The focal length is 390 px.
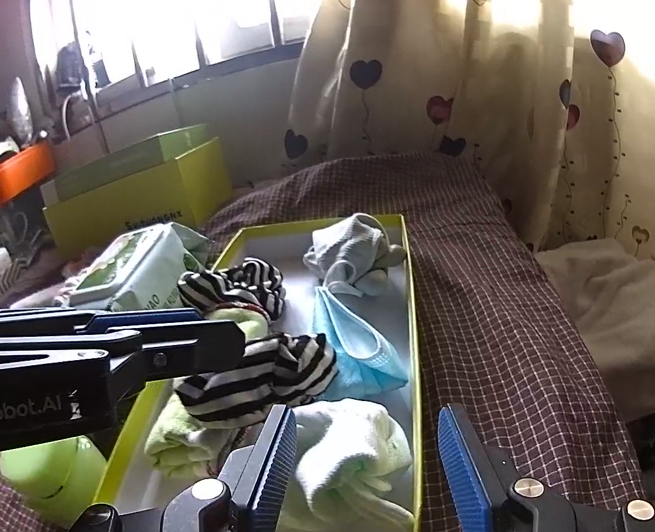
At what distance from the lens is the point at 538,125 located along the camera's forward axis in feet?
1.569

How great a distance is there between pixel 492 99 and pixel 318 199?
32.3 centimetres

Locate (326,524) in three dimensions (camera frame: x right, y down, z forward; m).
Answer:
(-0.002, 0.098, 0.125)

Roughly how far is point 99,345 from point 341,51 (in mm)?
544

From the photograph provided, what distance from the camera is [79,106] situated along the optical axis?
657 mm

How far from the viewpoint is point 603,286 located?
43.5 cm

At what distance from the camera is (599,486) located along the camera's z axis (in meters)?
0.126

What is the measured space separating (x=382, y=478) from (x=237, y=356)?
0.073 metres

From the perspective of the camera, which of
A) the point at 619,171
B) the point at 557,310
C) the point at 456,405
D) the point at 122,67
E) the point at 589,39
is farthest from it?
the point at 122,67

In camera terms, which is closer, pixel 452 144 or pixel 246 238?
pixel 246 238

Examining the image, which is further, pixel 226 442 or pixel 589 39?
pixel 589 39

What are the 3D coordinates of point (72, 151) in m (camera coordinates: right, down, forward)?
(-0.557, -0.265, 0.688)

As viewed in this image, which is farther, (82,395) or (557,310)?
(557,310)

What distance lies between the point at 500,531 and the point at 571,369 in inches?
6.71

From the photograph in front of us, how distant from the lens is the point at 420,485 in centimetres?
12.7

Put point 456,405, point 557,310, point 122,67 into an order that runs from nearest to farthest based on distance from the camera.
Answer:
point 456,405, point 557,310, point 122,67

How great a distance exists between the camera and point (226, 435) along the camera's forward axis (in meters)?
0.164

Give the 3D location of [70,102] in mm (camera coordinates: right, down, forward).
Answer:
(-563, -370, 653)

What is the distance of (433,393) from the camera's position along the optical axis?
0.199m

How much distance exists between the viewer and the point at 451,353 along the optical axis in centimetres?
22.4

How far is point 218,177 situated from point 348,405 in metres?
0.468

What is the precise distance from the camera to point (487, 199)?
417mm

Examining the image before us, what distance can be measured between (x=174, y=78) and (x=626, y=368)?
822mm
